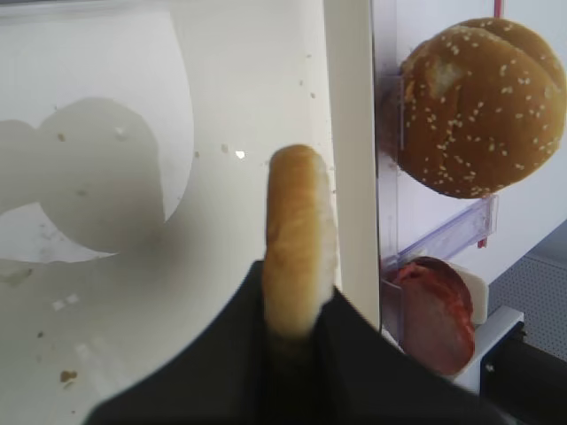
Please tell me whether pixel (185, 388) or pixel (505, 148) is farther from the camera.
Pixel (505, 148).
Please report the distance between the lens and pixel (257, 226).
22.7 centimetres.
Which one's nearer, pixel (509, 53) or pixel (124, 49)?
Pixel (124, 49).
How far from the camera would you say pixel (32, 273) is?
16.1 centimetres.
